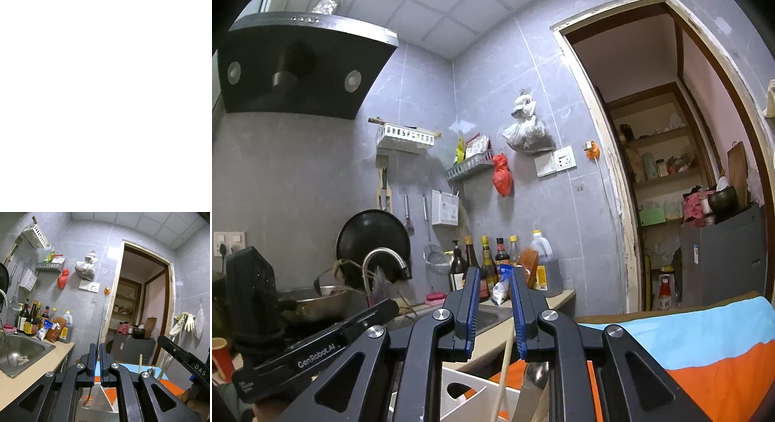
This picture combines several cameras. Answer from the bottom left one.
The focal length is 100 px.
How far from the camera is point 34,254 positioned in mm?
571

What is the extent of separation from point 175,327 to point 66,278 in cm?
117.1

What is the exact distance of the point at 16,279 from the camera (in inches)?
18.92

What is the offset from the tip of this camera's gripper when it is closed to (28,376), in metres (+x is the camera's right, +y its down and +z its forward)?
(-0.222, 0.144, 0.067)

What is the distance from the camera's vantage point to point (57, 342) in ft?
2.186

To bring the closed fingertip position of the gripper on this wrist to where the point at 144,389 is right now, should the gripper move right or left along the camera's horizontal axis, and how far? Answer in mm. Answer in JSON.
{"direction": "right", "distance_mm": 40}

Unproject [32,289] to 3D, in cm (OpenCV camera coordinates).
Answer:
(-65.3, -25.8, 70.4)

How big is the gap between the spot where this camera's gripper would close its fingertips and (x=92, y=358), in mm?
41

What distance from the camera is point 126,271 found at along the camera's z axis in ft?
7.252

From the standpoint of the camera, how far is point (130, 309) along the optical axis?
7.570 ft

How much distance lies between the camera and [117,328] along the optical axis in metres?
2.033

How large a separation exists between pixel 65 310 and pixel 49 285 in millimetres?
297

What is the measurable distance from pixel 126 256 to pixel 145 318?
1.309 metres

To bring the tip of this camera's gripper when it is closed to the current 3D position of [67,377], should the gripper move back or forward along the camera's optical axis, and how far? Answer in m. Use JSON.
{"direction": "back", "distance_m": 0.069}

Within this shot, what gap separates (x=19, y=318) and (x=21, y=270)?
38.5cm

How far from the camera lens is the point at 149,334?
143.1 cm

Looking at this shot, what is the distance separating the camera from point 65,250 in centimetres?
82.5

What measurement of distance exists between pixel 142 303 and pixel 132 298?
0.890ft

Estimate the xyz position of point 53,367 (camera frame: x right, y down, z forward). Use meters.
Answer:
(-0.201, 0.201, 0.320)

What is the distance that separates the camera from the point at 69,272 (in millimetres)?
792

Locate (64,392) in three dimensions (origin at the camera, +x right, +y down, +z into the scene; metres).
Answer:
(-0.024, 0.047, 0.045)

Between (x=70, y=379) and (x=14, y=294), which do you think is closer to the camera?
(x=70, y=379)

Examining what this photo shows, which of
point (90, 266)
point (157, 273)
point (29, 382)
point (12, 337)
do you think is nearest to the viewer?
point (29, 382)

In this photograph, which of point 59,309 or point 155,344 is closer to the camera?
point 59,309

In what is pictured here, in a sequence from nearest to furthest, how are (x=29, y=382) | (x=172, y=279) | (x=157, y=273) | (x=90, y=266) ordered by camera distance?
(x=29, y=382) < (x=90, y=266) < (x=172, y=279) < (x=157, y=273)

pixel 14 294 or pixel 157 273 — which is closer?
pixel 14 294

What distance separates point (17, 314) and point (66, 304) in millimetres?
445
